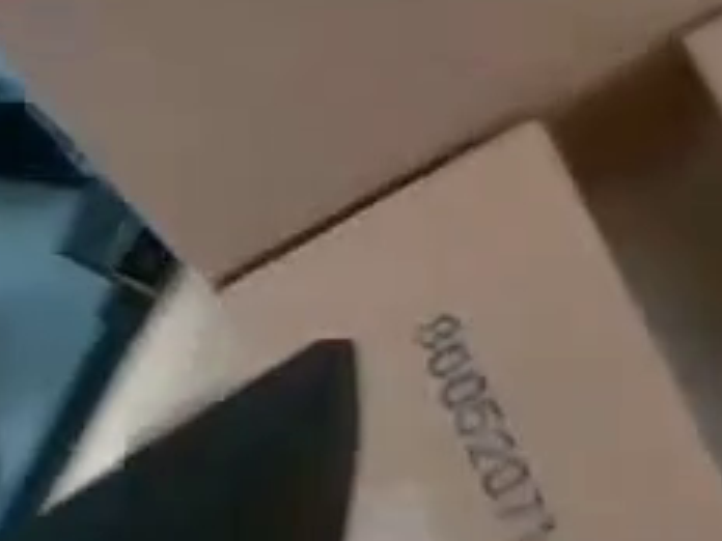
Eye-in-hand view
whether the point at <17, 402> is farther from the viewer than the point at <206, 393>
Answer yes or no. Yes
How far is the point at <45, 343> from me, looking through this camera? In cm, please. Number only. 116.4
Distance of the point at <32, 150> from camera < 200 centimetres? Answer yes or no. Yes
